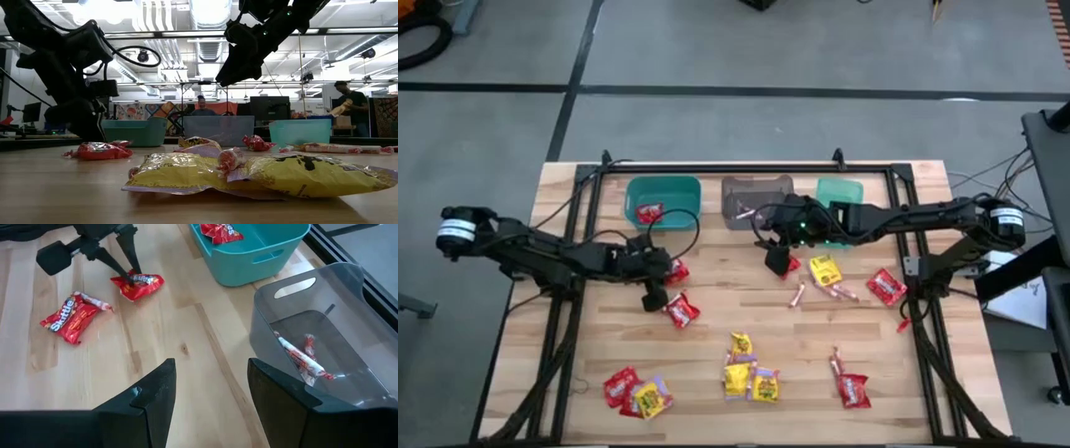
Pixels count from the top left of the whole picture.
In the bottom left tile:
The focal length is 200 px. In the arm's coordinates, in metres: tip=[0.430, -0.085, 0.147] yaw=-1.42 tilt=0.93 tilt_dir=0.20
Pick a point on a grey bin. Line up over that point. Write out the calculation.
Grey bin: at (323, 348)
Where the gripper would land: (216, 420)
Error right in the image ~ 0.146 m
Error up in the image ~ 0.086 m
Image right, in the arm's axes = (cos(yaw), sin(yaw)) = (cos(-1.42), sin(-1.42)) = (0.150, -0.989)
Image up, in the arm's axes = (-sin(yaw), cos(yaw)) = (0.989, 0.150)
Move = error right * image right + error up * image up = 0.146 * (0.150, -0.989) + 0.086 * (0.989, 0.150) = (0.107, -0.131) m
New position = tip + move = (0.430, -0.085) + (0.107, -0.131) = (0.537, -0.216) m
Length of the move = sqrt(0.107**2 + (-0.131)**2) = 0.169 m
Already lined up (within 0.02 m)? 0.169 >= 0.02, so no
